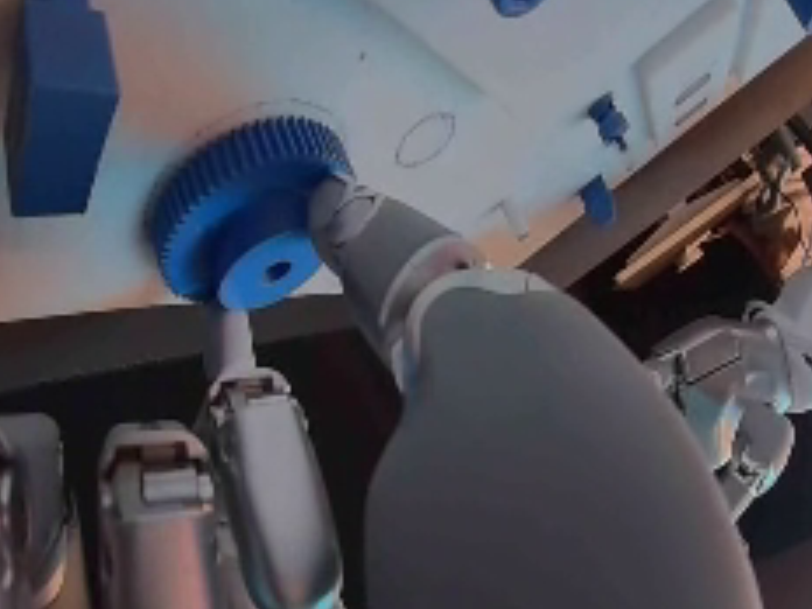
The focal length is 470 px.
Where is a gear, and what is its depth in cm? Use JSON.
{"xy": [253, 215], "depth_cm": 12.0}
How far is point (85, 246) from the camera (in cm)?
11.1
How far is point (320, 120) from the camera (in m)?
0.118
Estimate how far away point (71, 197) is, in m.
0.062
